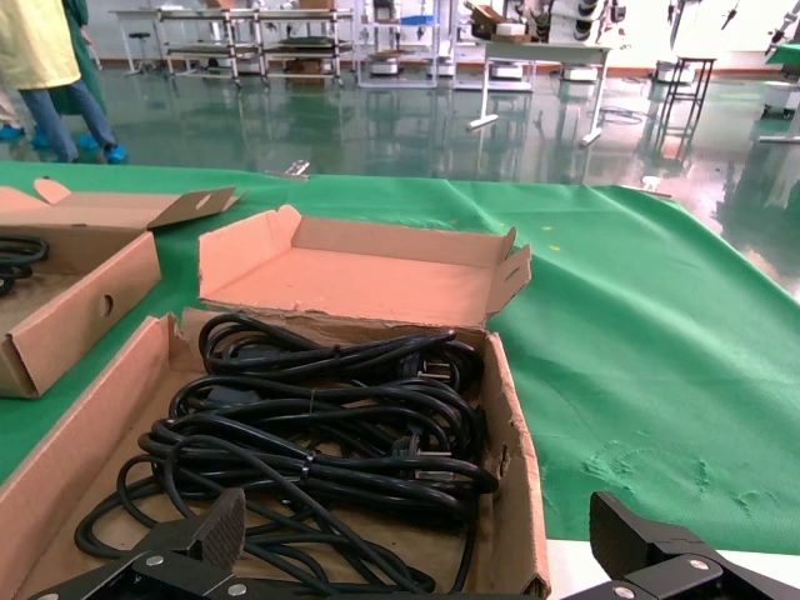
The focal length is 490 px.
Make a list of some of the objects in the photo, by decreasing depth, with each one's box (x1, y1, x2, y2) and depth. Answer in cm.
- black stool: [129, 31, 155, 74]; 532.3 cm
- brown cardboard box: [288, 59, 326, 85]; 508.9 cm
- metal shelf rack: [158, 9, 266, 88]; 507.9 cm
- metal shelf rack: [354, 0, 441, 89]; 501.0 cm
- metal shelf rack: [258, 9, 355, 86]; 489.4 cm
- metal shelf rack: [449, 0, 536, 92]; 488.9 cm
- black stool: [665, 56, 716, 112]; 378.5 cm
- white table: [468, 42, 611, 146]; 290.9 cm
- brown cardboard box: [0, 180, 235, 398]; 47.4 cm
- black power cable: [0, 235, 49, 298]; 46.7 cm
- brown cardboard box: [0, 206, 549, 600]; 45.4 cm
- black power cable: [75, 315, 499, 595]; 29.6 cm
- white table: [548, 540, 800, 600]; 23.7 cm

